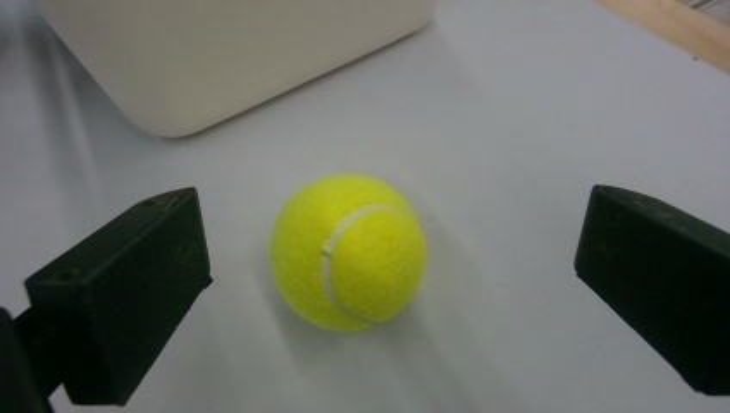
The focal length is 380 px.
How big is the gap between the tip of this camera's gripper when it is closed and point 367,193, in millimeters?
38

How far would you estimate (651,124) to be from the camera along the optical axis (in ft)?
0.804

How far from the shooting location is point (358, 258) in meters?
0.135

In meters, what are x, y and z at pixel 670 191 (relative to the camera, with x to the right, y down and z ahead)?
(0.179, -0.008, 0.217)

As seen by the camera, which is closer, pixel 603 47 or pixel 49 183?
pixel 49 183

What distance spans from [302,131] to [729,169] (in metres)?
0.264

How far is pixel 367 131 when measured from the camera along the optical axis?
0.812 feet

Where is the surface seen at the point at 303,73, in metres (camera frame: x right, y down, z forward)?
(-0.041, -0.090, 0.253)

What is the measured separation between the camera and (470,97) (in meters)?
0.263

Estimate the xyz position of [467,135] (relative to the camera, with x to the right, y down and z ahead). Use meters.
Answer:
(0.067, -0.046, 0.244)

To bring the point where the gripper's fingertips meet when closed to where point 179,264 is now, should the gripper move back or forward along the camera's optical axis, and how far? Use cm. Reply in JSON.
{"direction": "back", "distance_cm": 3.4}

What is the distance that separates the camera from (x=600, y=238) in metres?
0.083

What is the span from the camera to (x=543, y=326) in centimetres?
17.8

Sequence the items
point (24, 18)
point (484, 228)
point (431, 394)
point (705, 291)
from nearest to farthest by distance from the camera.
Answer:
point (705, 291), point (431, 394), point (484, 228), point (24, 18)

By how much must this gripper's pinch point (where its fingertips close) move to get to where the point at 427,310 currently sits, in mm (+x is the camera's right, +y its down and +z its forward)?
(22, 45, 71)

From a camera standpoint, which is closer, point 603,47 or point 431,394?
point 431,394

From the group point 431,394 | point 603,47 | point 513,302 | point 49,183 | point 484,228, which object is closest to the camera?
point 431,394

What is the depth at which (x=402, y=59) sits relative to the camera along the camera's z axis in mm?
286

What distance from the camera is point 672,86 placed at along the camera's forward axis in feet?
0.865

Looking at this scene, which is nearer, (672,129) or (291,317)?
(291,317)

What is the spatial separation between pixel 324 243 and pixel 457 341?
0.086 meters

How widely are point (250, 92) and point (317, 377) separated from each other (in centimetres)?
17.4

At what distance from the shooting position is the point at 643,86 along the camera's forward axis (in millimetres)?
264

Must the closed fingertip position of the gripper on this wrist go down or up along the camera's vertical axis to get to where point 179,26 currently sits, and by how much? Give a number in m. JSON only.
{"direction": "up", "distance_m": 0.095}

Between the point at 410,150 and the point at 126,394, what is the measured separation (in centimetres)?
20.0

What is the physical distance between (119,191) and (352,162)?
0.142m

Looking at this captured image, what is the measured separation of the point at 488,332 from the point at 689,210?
14.1 cm
